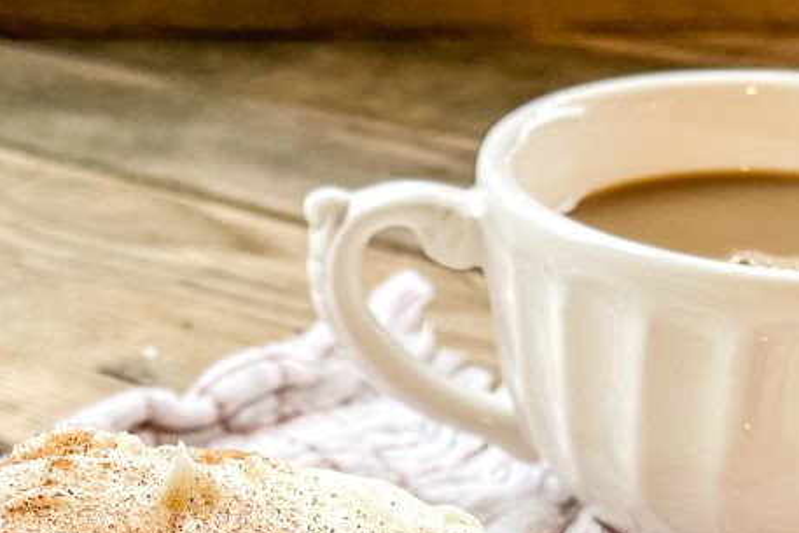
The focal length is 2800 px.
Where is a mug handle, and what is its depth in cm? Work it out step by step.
Pixel: (362, 327)
Opposite edges: (341, 187), (525, 462)
Size in pixels = √((525 - 341)² + (462 - 187)²) = 331 px
True size ≈ 5.3 cm
Distance = focal length × true size / size in pixels = 2800 × 5.3 / 331 = 44.8 cm
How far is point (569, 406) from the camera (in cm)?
43.6
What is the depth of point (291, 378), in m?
0.49
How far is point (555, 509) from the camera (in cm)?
46.3
